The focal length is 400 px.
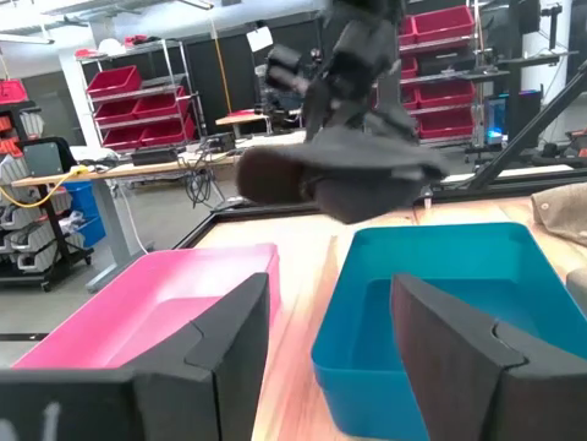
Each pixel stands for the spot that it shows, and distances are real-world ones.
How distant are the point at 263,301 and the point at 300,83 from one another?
412mm

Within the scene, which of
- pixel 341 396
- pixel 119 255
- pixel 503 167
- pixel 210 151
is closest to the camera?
pixel 341 396

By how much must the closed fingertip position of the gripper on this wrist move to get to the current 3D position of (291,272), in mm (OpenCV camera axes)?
(-14, 55, 459)

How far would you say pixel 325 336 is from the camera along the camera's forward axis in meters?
0.329

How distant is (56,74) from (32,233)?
8.698 feet

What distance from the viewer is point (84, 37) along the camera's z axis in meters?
4.563

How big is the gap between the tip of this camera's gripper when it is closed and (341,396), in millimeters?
203

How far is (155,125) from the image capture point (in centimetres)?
429.1

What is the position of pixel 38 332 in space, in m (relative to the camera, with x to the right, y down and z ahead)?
(-1.567, 0.688, 2.418)

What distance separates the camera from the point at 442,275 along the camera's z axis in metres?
0.483

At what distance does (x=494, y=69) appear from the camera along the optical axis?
3457mm

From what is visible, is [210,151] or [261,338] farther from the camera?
[210,151]

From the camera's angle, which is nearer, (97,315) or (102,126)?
(97,315)

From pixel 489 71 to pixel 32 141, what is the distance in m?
3.631

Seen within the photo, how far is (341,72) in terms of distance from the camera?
0.433 meters

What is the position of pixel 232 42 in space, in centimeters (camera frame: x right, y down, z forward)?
(-64.9, -190.9, 425.7)

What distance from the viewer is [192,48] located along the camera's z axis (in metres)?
4.321

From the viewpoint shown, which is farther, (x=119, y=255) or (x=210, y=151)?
(x=119, y=255)

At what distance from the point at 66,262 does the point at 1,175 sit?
81.8cm

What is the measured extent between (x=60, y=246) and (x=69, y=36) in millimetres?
2883

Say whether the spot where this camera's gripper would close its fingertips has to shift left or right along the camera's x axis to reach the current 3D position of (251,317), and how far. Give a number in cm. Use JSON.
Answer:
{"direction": "left", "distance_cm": 1.9}

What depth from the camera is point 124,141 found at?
4.382 meters

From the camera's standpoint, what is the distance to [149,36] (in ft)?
14.511

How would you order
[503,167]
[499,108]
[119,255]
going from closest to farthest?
[503,167], [119,255], [499,108]

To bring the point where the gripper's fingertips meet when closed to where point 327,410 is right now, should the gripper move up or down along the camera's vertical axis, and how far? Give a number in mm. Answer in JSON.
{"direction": "down", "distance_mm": 138}

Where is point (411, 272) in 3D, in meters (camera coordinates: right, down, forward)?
(0.147, 0.065, 0.492)

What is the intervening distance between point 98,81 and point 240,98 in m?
1.575
